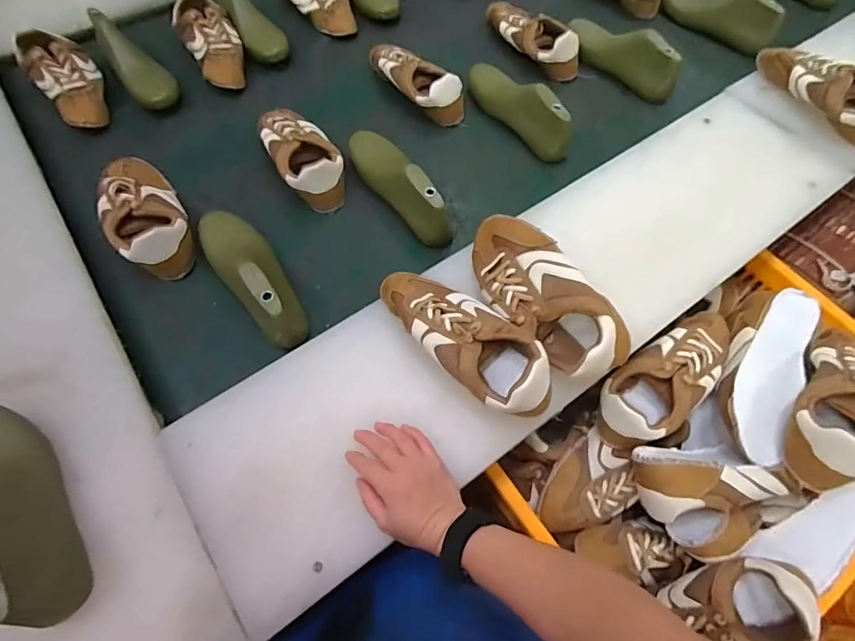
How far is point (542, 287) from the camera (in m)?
0.487
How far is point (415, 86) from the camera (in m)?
0.752
